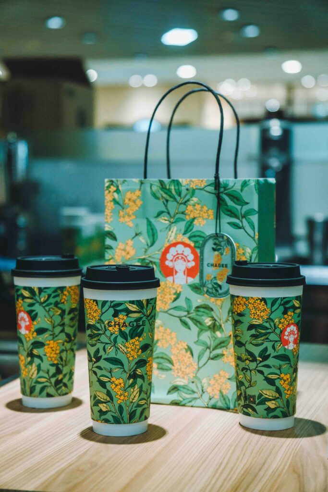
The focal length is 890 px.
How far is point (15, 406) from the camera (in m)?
1.146
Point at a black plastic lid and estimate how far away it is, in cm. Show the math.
Location: (119, 277)
Edge pixels: (82, 277), (159, 279)
Apparent span = √((159 − 82)² + (279 − 277)²) = 77 px
Physical span ≈ 8.7 cm
Depth = focal length × physical span ÷ apparent span = 890 × 8.7 ÷ 77 = 100.6 cm
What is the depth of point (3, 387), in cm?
123.3
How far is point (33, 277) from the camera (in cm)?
110.3
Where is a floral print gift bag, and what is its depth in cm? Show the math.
Location: (190, 268)
Edge pixels: (183, 84), (198, 404)
Apparent span = √((198 − 183)² + (404 − 84)²) = 320 px
Physical span ≈ 41.1 cm
Depth = focal length × physical span ÷ apparent span = 890 × 41.1 ÷ 320 = 114.3 cm
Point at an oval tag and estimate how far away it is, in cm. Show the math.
Location: (216, 264)
Edge pixels: (212, 296), (220, 232)
Apparent span = √((220 − 212)² + (296 − 232)²) = 64 px
Physical span ≈ 8.2 cm
Depth = focal length × physical span ÷ apparent span = 890 × 8.2 ÷ 64 = 114.0 cm
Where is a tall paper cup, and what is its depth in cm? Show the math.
Location: (120, 346)
Edge pixels: (120, 264), (120, 434)
Apparent span = 434 − 264 = 170 px
Physical span ≈ 19.3 cm
Depth = focal length × physical span ÷ apparent span = 890 × 19.3 ÷ 170 = 101.0 cm
